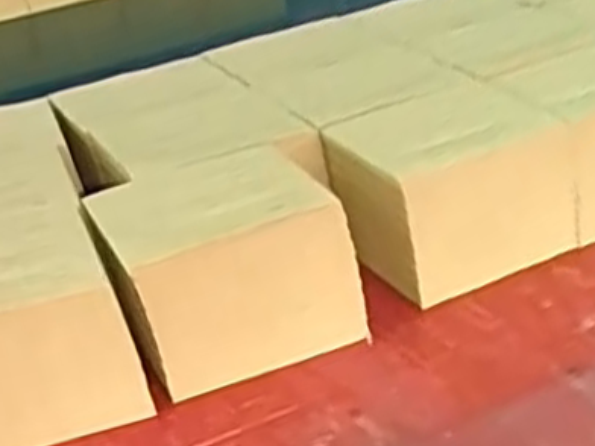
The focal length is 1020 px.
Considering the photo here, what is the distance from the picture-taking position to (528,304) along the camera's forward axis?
806mm

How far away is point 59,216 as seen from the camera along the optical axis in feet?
2.380

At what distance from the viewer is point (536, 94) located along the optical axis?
2.879 feet

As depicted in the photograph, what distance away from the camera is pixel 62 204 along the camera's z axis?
2.443 ft

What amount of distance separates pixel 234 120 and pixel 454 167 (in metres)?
0.188

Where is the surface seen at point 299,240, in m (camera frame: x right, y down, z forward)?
(0.001, 0.012, 0.716)

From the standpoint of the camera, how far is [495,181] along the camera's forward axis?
2.637 ft

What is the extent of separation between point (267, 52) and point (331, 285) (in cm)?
32.0

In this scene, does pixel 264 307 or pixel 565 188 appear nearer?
pixel 264 307

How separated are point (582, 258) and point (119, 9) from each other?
1065 mm

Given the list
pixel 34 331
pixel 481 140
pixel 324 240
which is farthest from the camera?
pixel 481 140

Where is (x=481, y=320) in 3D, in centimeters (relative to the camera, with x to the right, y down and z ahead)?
(14.0, 7.5, 78.5)

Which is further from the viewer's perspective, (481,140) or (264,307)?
(481,140)

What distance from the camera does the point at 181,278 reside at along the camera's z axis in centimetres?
69.6

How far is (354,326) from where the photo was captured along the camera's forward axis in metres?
0.767

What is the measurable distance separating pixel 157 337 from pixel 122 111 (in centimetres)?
27.2

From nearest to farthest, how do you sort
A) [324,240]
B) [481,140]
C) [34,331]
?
[34,331] < [324,240] < [481,140]

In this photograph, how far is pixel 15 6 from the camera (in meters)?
1.518

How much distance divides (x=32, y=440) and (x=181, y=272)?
15.4 cm

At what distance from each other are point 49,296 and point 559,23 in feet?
2.033

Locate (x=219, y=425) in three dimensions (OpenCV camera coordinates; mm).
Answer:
(-54, 139, 695)

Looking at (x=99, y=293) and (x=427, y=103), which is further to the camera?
(x=427, y=103)

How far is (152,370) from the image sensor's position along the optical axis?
735 millimetres
